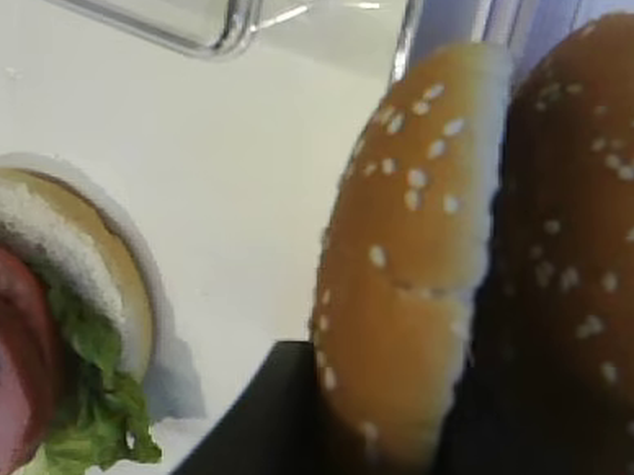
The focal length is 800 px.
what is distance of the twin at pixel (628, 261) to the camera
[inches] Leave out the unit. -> 4.1
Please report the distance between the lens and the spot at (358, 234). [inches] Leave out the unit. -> 3.8
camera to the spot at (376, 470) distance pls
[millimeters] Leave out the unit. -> 94
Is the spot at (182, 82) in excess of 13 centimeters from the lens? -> yes
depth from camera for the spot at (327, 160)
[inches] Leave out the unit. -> 8.3
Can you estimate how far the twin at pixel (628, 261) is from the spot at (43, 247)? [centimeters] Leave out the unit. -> 18.4
